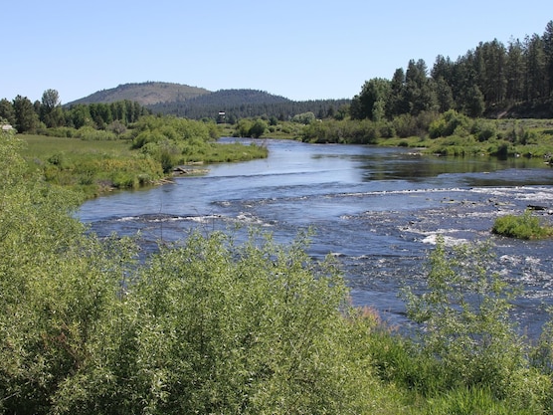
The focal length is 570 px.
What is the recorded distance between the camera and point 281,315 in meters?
6.54

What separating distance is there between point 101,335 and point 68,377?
539mm

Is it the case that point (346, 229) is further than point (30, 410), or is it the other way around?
point (346, 229)

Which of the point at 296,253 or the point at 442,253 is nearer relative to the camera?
the point at 296,253

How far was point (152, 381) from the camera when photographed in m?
5.47

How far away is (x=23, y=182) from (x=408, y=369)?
1043 centimetres

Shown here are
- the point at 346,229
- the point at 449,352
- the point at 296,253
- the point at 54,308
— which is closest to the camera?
the point at 54,308

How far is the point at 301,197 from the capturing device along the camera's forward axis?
1529 inches

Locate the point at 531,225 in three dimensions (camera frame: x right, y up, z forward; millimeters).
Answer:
(11343, -796, 25207)

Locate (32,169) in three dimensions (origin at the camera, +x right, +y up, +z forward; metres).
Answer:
(-15.54, 2.41, 36.47)

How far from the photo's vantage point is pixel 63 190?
45.2 ft

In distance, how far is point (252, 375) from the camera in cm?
603

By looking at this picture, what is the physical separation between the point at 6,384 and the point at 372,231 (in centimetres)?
2231

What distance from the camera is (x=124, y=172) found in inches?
1802

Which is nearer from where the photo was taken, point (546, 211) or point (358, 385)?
point (358, 385)

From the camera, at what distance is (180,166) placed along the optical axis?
61.8m

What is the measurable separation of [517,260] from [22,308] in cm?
1875

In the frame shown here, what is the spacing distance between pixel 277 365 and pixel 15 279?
3451mm

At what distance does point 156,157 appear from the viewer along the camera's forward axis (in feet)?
181

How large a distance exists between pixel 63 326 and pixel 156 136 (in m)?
74.8

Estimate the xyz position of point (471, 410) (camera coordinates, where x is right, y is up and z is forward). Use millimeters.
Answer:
(2781, -2886, 8076)

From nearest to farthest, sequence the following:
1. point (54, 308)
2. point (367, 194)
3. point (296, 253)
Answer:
point (54, 308) → point (296, 253) → point (367, 194)

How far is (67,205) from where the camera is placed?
12746 millimetres
